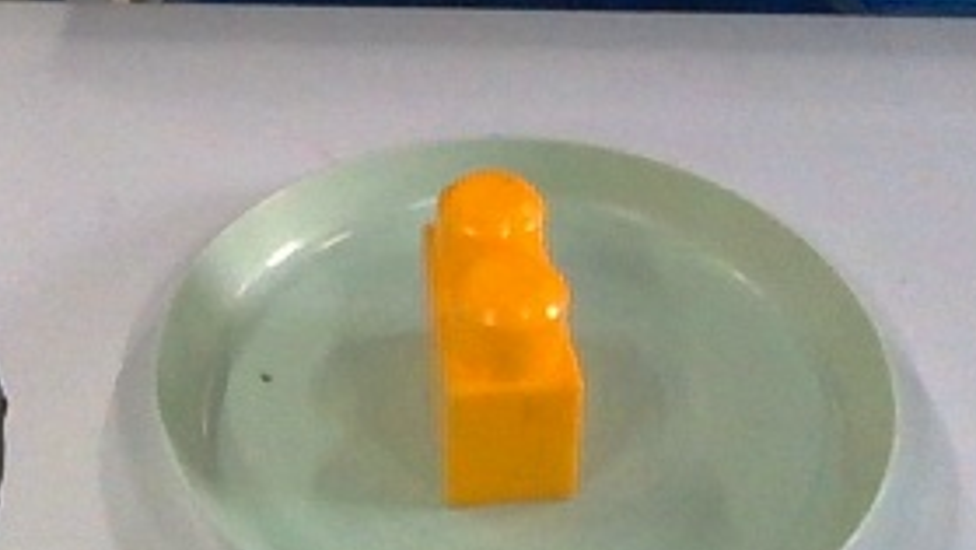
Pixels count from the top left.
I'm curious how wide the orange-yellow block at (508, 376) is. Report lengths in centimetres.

The real width of the orange-yellow block at (508, 376) is roughly 3.0 cm.

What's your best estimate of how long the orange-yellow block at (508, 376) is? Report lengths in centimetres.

The span of the orange-yellow block at (508, 376) along its longest direction is 7.5 cm.

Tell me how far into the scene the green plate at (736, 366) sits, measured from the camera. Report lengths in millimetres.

Measured from the camera, the green plate at (736, 366) is 369 mm away.

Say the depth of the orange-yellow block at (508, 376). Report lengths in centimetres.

The distance from the camera to the orange-yellow block at (508, 376) is 31.3 cm.

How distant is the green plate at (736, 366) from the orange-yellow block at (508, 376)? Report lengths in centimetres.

The orange-yellow block at (508, 376) and the green plate at (736, 366) sit about 8.4 cm from each other.

